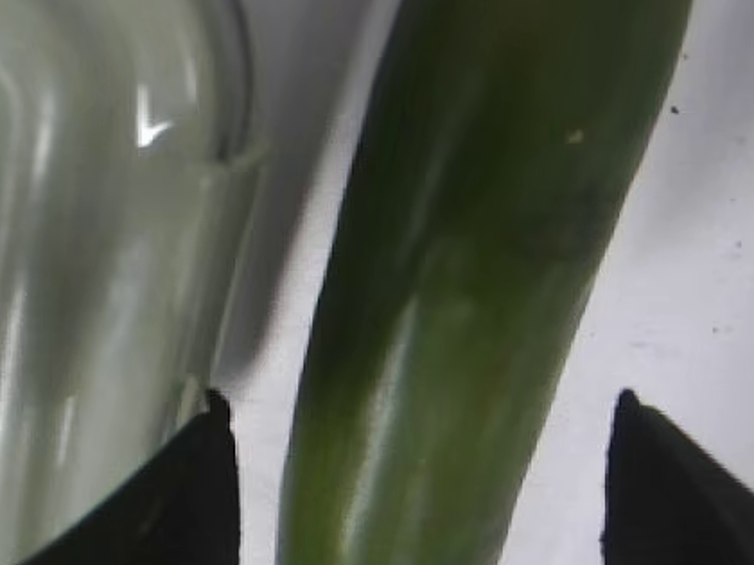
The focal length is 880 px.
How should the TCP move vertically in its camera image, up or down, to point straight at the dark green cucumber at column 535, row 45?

Up.

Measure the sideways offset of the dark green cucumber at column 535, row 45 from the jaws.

Right by 15 mm.

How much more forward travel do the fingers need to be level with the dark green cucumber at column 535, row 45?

15 mm.

